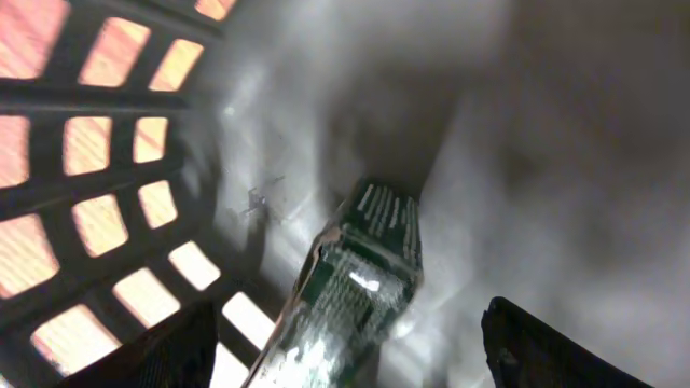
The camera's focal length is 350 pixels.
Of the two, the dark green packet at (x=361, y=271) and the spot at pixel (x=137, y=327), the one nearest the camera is the dark green packet at (x=361, y=271).
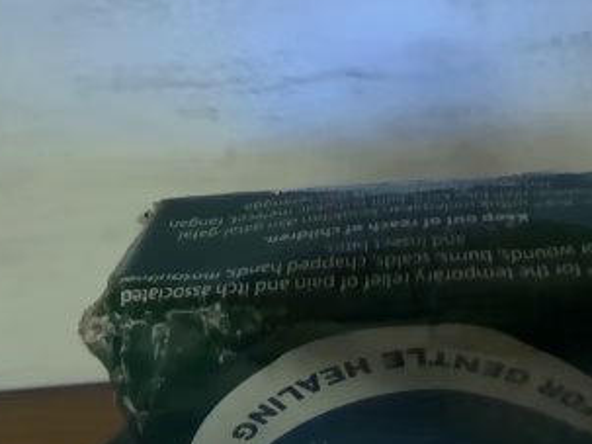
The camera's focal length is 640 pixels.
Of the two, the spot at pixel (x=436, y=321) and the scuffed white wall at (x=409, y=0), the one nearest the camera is the spot at pixel (x=436, y=321).
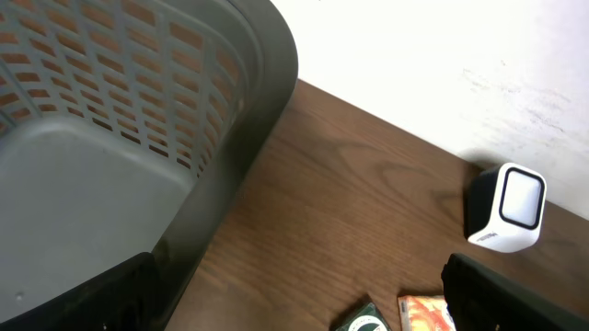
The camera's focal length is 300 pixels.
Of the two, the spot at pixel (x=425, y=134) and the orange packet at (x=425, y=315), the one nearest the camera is the orange packet at (x=425, y=315).
